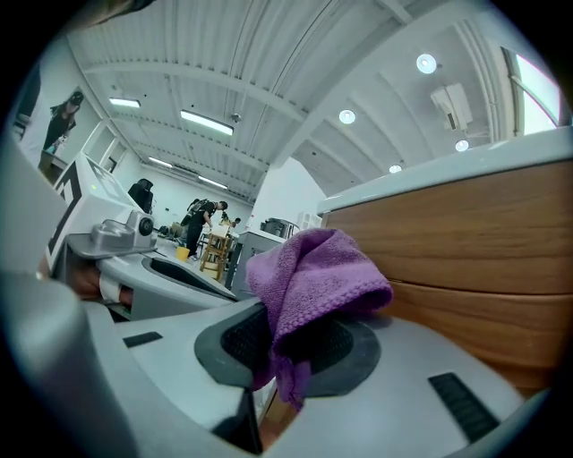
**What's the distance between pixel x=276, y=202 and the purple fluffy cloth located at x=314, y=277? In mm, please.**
3486 mm

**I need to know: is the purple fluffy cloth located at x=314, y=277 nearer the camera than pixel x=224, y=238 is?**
yes

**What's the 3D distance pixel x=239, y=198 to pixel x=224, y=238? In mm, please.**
3782 mm

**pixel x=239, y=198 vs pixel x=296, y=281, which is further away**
pixel x=239, y=198

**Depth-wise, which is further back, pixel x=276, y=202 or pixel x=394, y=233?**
pixel x=276, y=202

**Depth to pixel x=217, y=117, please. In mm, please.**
2040 mm

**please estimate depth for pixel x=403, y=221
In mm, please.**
89 mm

